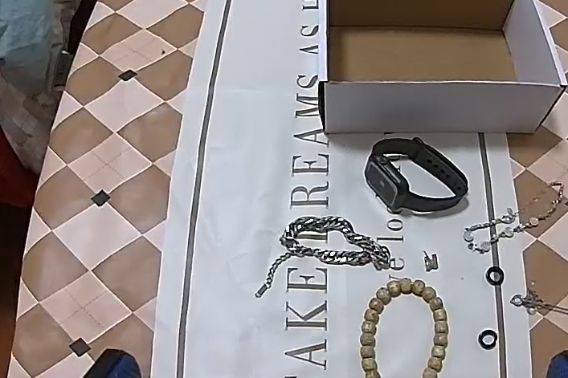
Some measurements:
1. Poking the black watch so it moves away from the image's vertical centre line: right or left side?
left
2. Tapping the black watch on its right edge sends it which way, toward the centre or away from the centre of the image?
toward the centre
